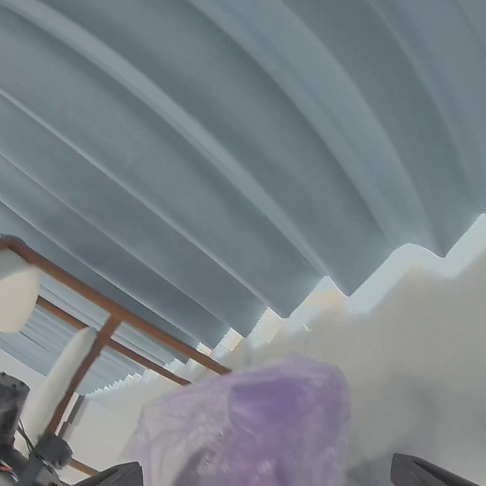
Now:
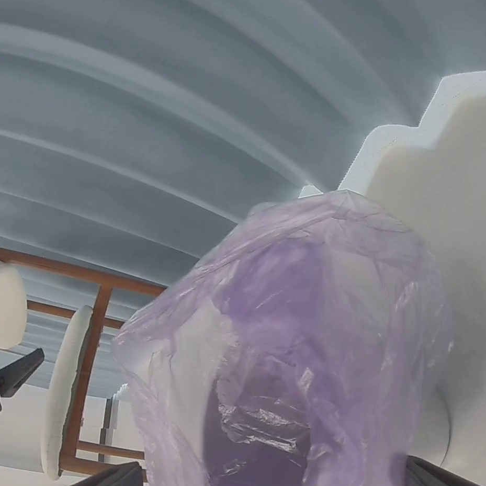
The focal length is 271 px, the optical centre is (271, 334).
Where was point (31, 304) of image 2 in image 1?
[39, 300]
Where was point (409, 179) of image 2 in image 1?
[423, 306]
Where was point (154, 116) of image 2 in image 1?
[208, 176]
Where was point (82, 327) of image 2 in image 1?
[83, 348]
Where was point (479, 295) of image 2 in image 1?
[452, 440]
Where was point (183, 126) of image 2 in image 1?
[232, 194]
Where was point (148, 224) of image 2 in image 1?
[173, 269]
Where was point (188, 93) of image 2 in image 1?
[245, 173]
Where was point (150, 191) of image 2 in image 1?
[184, 239]
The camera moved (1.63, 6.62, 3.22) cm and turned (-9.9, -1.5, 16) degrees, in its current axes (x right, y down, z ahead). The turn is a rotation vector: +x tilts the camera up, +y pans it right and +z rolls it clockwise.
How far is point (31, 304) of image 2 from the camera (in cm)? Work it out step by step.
In image 1: (39, 300)
Lens distortion: too large to triangulate
Depth ≈ 63.5 cm
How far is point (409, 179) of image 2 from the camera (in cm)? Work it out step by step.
In image 1: (423, 306)
Lens distortion: too large to triangulate
Depth ≈ 41.7 cm
